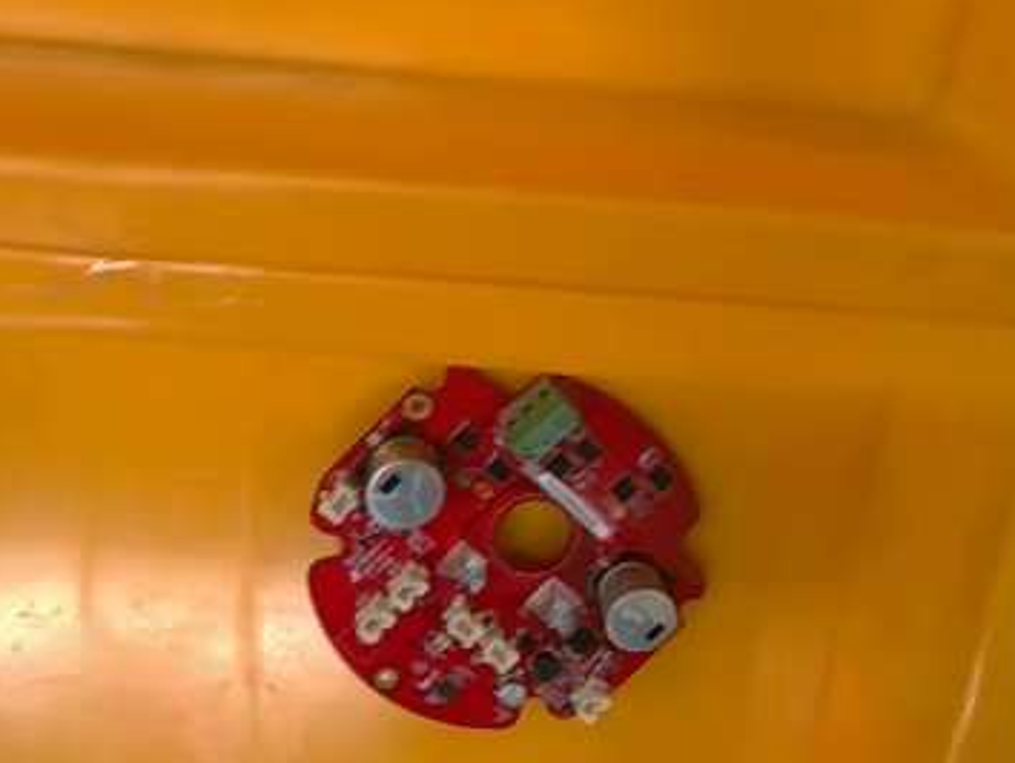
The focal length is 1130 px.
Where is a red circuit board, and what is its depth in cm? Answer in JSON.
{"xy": [445, 618], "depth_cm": 26.4}
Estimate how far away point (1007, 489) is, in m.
0.21
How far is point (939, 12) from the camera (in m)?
0.23
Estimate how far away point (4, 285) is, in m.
0.18
